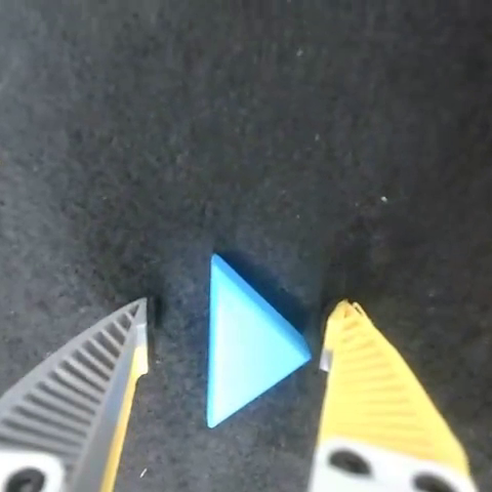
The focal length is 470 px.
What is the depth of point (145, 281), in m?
0.11
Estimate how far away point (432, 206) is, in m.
0.10
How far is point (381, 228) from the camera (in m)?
0.10
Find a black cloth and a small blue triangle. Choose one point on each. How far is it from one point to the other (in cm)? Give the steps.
Black cloth: pixel (15, 123), depth ≈ 9.1 cm
Small blue triangle: pixel (250, 344), depth ≈ 11.0 cm
Offset in the image plane ≈ 6.8 cm
Depth offset = 11.0 − 9.1 = 1.9 cm
Straight-line distance = √(offset in the image plane² + depth offset²) = √(6.8² + 1.9²) = 7.1 cm
